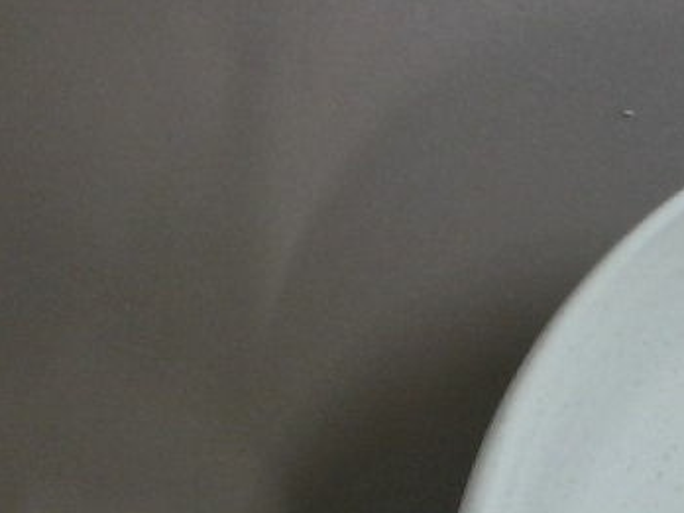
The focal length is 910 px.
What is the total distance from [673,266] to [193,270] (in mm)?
102

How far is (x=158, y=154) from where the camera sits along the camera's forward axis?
0.611 ft

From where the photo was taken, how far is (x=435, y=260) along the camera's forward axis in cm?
20.5

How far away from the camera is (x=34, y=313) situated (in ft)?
0.587

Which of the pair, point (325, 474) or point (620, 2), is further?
point (620, 2)

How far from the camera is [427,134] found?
204mm

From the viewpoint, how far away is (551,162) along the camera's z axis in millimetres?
214

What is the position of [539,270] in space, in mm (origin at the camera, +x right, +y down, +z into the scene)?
(46, 3, 212)

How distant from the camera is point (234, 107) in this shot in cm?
19.1

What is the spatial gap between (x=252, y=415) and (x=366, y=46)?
0.083 metres

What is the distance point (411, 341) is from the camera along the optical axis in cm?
20.3

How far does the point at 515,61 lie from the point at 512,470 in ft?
0.303

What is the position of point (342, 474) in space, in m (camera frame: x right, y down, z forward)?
(0.000, 0.046, 0.198)

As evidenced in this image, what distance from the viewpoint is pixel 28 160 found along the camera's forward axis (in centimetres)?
17.9

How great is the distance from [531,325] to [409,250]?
35 mm

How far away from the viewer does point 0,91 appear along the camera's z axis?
177 millimetres

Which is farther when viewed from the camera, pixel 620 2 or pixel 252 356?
pixel 620 2

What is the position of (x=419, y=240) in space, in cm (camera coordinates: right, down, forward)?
(1.7, -0.4, 20.3)

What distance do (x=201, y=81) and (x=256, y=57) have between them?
1.3 centimetres

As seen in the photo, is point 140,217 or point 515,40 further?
point 515,40
